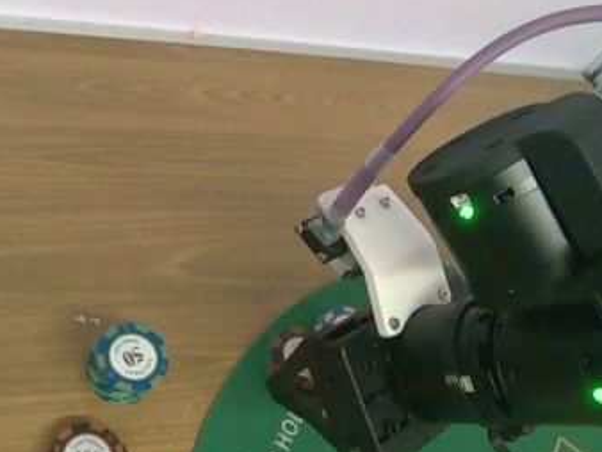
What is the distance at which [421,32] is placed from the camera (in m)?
0.757

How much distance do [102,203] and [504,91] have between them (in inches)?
19.01

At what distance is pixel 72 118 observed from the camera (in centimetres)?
50.3

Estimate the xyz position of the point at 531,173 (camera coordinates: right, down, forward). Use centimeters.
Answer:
(7.8, -1.8, 25.4)

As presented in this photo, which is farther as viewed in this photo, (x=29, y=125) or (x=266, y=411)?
(x=29, y=125)

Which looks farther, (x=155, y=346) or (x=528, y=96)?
(x=528, y=96)

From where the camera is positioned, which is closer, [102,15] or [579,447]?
[579,447]

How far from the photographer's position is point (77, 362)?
39.6cm

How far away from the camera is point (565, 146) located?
0.244m

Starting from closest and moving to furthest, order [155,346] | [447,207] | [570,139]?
[570,139] < [447,207] < [155,346]

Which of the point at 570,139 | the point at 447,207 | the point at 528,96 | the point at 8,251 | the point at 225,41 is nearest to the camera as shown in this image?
the point at 570,139

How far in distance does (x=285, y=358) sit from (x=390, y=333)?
0.096 meters

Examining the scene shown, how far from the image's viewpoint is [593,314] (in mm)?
265

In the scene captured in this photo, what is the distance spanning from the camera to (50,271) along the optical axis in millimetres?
422

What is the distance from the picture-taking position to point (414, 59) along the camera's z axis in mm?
766

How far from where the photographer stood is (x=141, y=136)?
52.2 cm

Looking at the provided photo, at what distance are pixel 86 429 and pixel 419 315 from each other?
0.185 m

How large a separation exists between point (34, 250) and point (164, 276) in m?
0.087

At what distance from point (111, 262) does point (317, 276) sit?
15.3 cm

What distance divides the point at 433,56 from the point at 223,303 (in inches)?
17.29

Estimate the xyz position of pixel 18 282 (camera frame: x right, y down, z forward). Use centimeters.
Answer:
(-17.2, 3.4, 40.8)

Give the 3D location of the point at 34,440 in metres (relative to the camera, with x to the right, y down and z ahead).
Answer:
(-0.144, 0.117, 0.359)

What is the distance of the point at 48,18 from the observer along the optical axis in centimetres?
56.7
